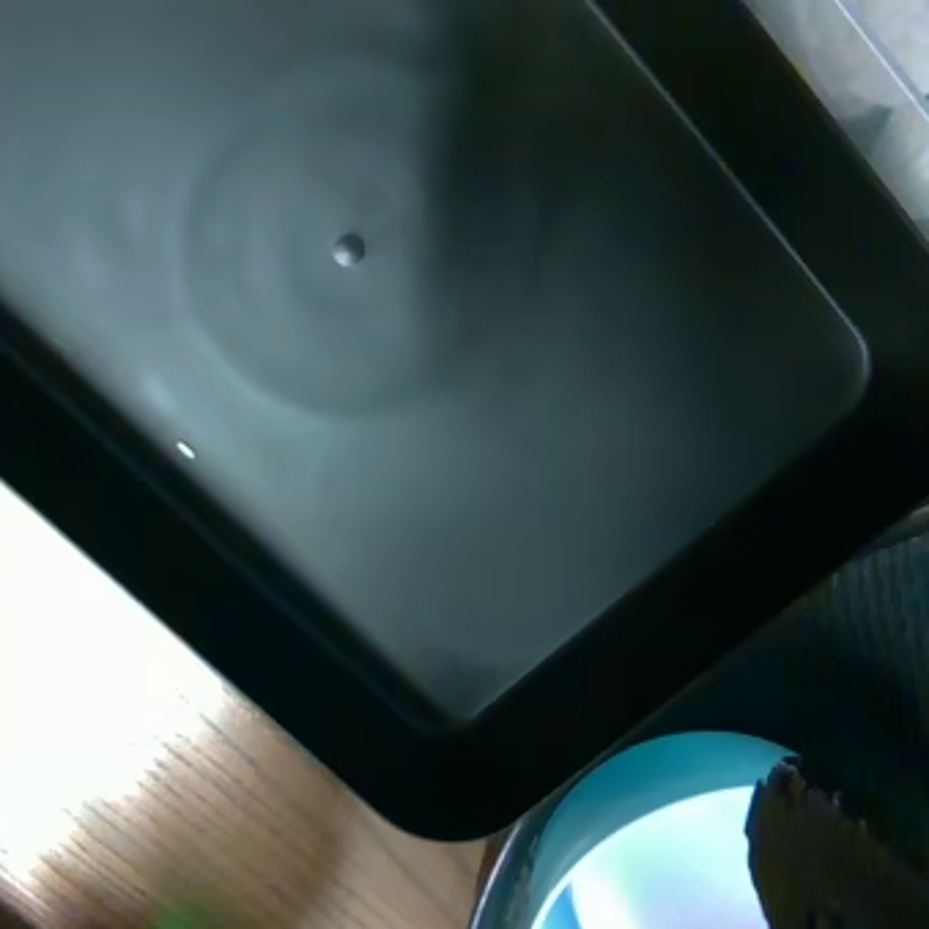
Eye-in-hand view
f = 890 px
**Question:** Checking: how far is the shallow black tray located at (308,327) from my camera right now? Use a full sentence.
**Answer:** The camera sees the shallow black tray located at (308,327) at a depth of 9.4 inches.

**Question:** do i go right to grab the shallow black tray located at (308,327)?
**Answer:** No.

